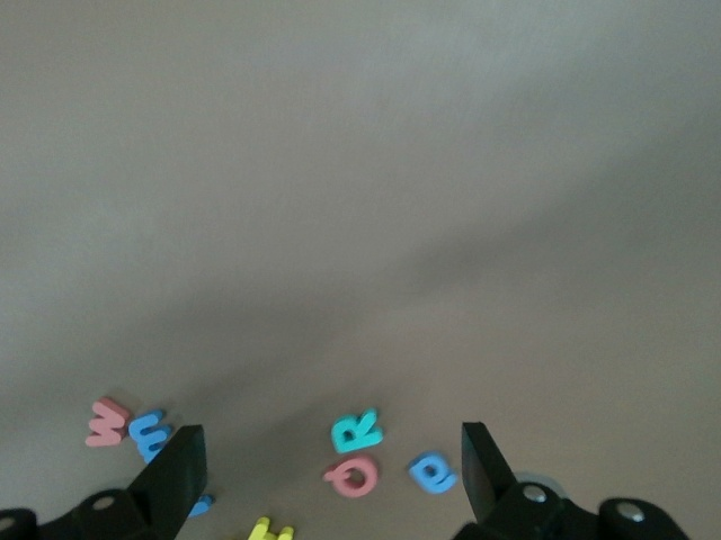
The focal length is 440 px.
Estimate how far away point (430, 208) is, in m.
0.291
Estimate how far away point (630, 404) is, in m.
0.325
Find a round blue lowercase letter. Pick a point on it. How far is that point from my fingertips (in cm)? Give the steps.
Where the fingertips would meet: pixel (334, 430), depth ≈ 16.4 cm
Round blue lowercase letter: pixel (433, 473), depth ≈ 32.8 cm
Forward = object depth - fingertip depth = 32.8 - 16.4 = 16.4 cm
Right of the fingertips ≈ 6.4 cm
Down from the fingertips ≈ 9.2 cm
Total distance = sqrt(forward^2 + right^2 + down^2) = sqrt(16.4^2 + 6.4^2 + 9.2^2) = 19.9 cm
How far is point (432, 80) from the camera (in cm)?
27.5
